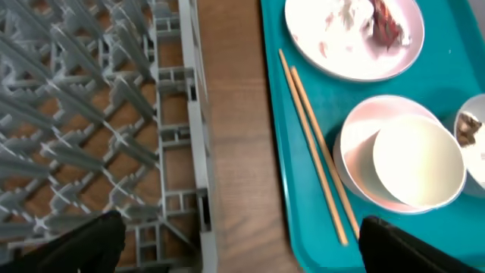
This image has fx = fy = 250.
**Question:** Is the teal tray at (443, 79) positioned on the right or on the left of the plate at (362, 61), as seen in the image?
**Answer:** right

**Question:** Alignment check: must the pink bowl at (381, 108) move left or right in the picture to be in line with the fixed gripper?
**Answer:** left

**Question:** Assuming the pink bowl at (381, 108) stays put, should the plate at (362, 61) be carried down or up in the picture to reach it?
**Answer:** down

